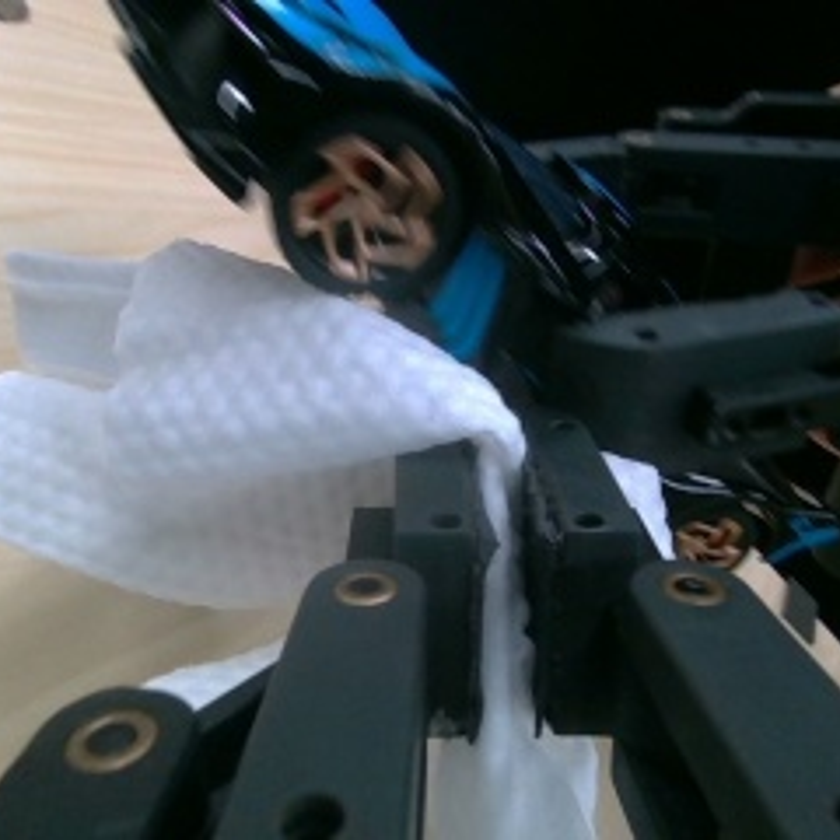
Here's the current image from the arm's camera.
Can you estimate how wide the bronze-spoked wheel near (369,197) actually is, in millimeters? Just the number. 23
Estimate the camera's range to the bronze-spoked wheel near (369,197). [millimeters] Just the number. 89
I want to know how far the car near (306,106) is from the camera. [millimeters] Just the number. 83
